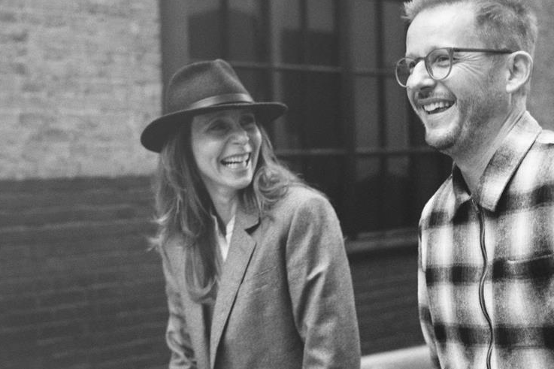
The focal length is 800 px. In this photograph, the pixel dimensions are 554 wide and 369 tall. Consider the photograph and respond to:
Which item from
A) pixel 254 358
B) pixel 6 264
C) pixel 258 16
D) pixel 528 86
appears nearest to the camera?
pixel 528 86

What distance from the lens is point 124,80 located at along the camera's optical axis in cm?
544

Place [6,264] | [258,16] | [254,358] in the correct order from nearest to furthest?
[254,358], [6,264], [258,16]

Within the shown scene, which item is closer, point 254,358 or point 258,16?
point 254,358

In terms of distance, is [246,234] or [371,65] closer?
[246,234]

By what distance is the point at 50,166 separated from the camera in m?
5.14

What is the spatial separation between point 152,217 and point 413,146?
3.02 metres

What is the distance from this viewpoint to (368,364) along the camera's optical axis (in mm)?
6805

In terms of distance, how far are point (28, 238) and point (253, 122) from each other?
266 centimetres

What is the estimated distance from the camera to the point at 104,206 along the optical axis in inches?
211

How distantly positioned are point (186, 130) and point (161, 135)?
0.10 metres

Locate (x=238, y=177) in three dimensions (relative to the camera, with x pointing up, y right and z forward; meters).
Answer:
(0.02, -0.13, 2.72)

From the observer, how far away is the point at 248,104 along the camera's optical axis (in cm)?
279

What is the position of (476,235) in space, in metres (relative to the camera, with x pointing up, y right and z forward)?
(-0.11, 0.44, 1.77)

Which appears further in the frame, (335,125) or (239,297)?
(335,125)

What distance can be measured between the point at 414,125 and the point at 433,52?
19.4 ft

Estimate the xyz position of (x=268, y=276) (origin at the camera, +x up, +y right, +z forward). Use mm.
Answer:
(-292, -26, 2523)

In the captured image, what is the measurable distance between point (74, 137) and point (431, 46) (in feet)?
12.6

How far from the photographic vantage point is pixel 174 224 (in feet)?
9.56

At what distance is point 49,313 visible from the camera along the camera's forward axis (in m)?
5.15

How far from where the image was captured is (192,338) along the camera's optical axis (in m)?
2.70

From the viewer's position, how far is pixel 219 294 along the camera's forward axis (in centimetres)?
258

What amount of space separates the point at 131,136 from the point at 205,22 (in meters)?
1.12
